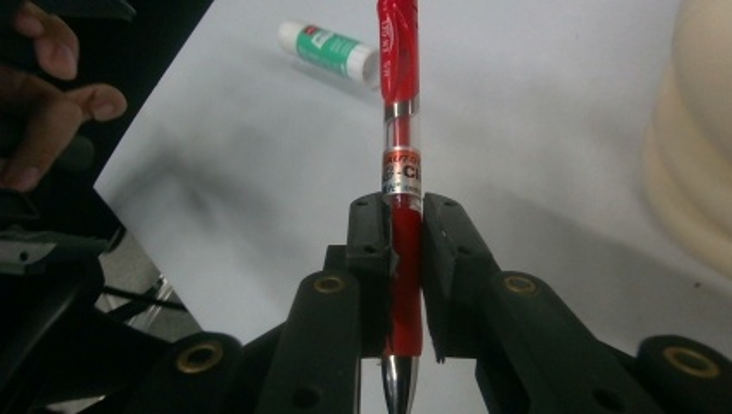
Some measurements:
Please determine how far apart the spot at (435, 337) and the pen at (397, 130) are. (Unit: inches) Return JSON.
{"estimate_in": 2.0}
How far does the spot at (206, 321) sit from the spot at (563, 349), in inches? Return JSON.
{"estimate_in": 9.8}
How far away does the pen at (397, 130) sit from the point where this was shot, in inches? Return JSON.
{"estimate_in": 3.8}
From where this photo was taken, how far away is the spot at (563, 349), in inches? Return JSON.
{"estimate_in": 2.1}
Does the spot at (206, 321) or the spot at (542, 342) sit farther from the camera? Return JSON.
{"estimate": "spot at (206, 321)"}
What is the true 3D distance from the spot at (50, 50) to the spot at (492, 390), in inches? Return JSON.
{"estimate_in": 7.9}
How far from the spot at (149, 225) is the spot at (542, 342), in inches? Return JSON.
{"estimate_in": 13.5}
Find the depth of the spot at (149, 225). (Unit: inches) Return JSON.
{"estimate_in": 12.7}
